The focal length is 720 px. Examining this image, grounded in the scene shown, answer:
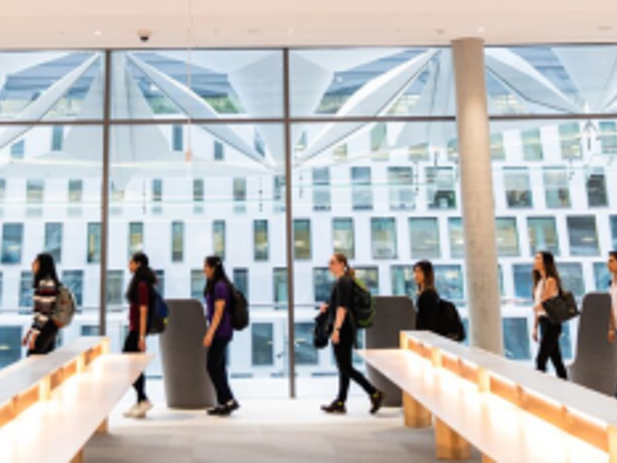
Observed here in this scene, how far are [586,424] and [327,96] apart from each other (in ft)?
18.0

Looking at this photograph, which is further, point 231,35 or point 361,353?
point 231,35

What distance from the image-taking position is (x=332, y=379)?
6804 millimetres

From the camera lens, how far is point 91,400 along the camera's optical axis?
10.2 feet

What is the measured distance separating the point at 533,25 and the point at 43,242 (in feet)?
16.9

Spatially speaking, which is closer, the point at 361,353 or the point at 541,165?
the point at 361,353

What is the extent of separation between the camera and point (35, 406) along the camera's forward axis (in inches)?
115

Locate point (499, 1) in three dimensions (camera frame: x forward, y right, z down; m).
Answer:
(6.34, 1.62, -1.99)

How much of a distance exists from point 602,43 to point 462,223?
2.39m

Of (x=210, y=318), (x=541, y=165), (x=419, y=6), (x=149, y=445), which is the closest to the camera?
(x=149, y=445)

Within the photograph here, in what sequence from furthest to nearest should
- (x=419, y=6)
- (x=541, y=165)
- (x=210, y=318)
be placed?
(x=541, y=165) > (x=419, y=6) > (x=210, y=318)

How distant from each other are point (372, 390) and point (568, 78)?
13.7ft

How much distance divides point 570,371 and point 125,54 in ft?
16.8

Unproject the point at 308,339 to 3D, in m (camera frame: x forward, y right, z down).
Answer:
(6.88, -0.02, 1.04)

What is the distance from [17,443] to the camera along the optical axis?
2.29 metres

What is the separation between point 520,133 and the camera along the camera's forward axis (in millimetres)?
7493

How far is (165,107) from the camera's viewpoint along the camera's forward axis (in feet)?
23.5

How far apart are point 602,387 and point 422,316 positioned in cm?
161

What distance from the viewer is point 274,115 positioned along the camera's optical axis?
23.7 ft

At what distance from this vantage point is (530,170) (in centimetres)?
750

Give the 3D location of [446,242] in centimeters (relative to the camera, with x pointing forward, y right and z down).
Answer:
(729, 135, 11)

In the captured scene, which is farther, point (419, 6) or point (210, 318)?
point (419, 6)

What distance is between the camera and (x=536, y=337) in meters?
5.82
